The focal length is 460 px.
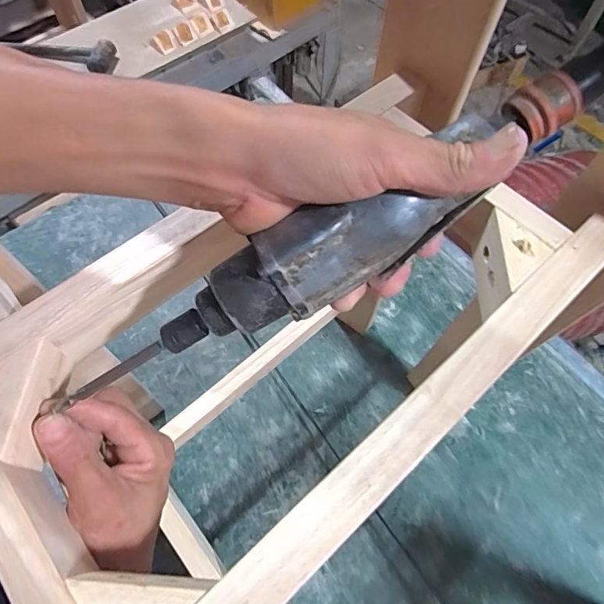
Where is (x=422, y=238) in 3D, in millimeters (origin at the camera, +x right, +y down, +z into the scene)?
(65, -35, 252)

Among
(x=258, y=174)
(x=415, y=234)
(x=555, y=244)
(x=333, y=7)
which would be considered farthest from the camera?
(x=333, y=7)

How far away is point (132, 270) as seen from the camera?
11.62 inches

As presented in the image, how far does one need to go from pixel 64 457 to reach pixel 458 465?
67.4 centimetres

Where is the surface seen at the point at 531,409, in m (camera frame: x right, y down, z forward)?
(0.394, 0.183, 0.833)

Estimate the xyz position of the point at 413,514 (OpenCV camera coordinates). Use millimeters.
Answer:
(169, 324, 739)

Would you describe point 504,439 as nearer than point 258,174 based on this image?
No

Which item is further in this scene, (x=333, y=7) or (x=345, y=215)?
(x=333, y=7)

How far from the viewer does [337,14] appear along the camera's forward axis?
1.322 metres

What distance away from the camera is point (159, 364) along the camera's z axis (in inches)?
32.90

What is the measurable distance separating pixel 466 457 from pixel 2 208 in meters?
1.100

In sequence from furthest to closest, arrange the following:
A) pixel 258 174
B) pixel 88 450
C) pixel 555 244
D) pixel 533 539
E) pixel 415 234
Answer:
pixel 533 539
pixel 555 244
pixel 88 450
pixel 415 234
pixel 258 174

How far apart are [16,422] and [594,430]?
0.868 metres

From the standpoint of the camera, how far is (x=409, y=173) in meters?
0.206

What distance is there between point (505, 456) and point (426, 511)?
16.3cm

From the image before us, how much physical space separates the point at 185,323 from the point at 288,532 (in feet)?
0.389

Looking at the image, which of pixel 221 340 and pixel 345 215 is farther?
pixel 221 340

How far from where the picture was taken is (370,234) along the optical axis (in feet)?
0.753

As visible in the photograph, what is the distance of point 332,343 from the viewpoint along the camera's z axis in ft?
2.905

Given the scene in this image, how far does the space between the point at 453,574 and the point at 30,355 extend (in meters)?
0.702

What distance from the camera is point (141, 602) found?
221mm

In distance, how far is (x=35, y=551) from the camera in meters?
0.227

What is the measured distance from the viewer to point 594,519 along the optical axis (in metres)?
0.763
